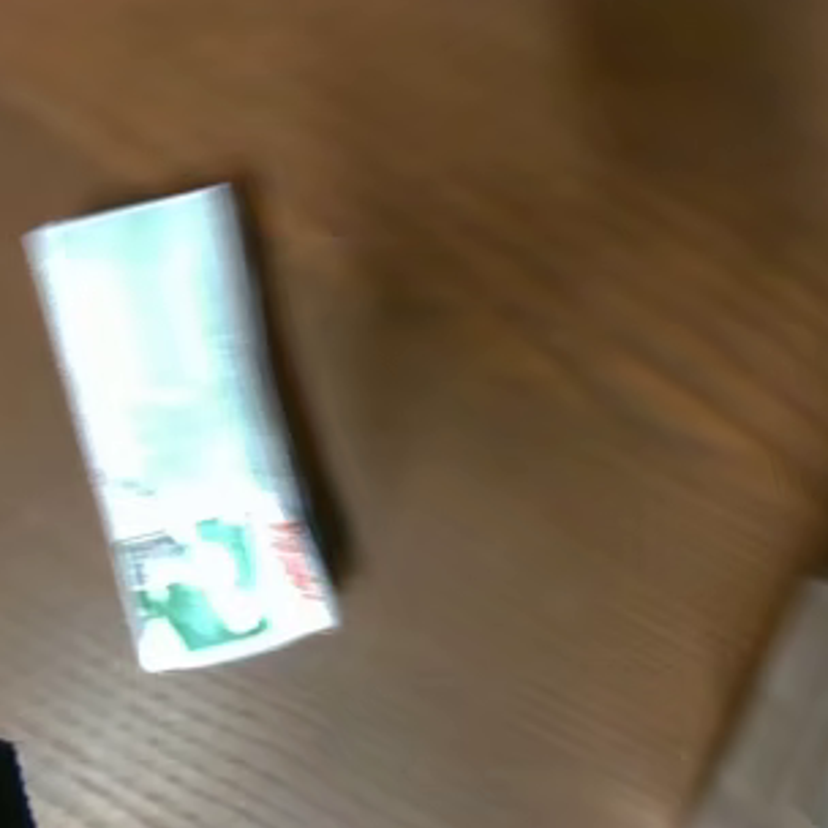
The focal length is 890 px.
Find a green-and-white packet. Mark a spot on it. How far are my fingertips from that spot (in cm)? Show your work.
Where the fingertips would meet: pixel (417, 781), depth ≈ 9.5 cm
Green-and-white packet: pixel (137, 265), depth ≈ 22.4 cm
Forward = object depth - fingertip depth = 22.4 - 9.5 = 12.9 cm
Right of the fingertips ≈ -7.2 cm
Down from the fingertips ≈ -8.5 cm
Distance = √(forward² + right² + down²) = √(12.9² + (-7.2)² + (-8.5)²) = 17.0 cm
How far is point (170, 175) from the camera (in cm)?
25.6
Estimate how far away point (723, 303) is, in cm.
26.9
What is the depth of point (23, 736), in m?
0.26
